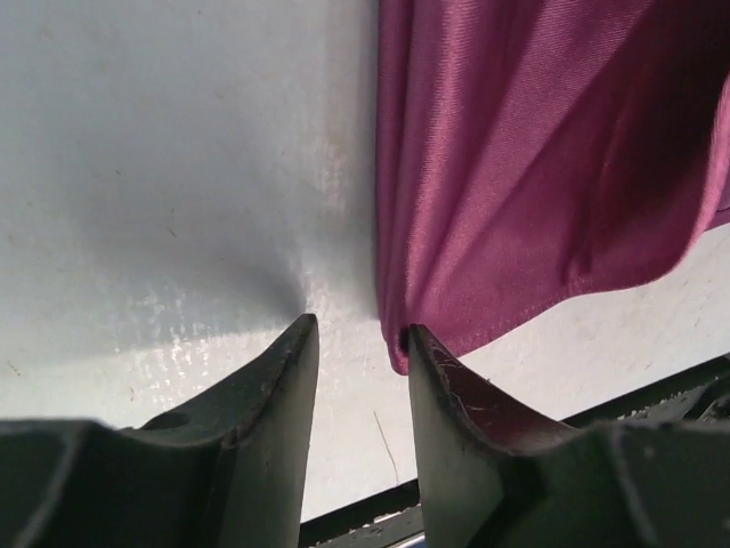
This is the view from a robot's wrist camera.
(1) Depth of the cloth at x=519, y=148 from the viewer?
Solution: 143 millimetres
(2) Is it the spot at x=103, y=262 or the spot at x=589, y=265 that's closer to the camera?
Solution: the spot at x=103, y=262
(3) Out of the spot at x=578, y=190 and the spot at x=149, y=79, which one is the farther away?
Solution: the spot at x=578, y=190
